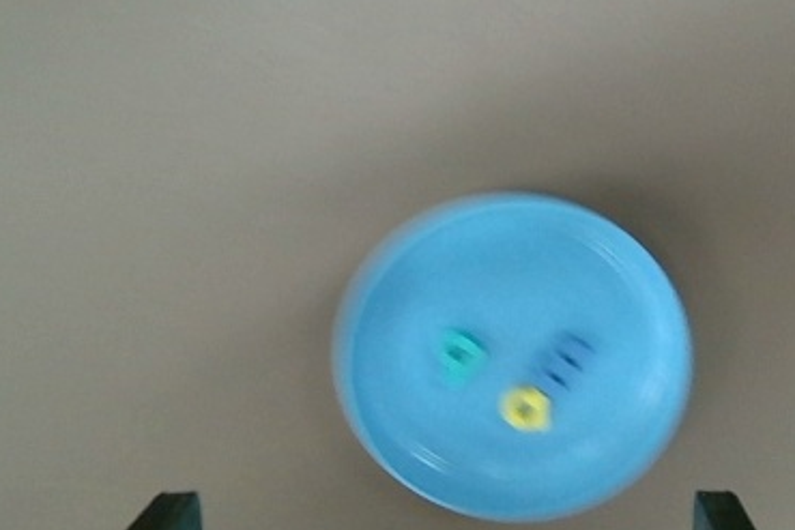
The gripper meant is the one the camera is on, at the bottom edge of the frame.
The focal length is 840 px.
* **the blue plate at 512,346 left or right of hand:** Right
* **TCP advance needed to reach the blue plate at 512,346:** 0.324 meters
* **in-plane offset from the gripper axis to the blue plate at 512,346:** 0.015 meters to the right and 0.055 meters down
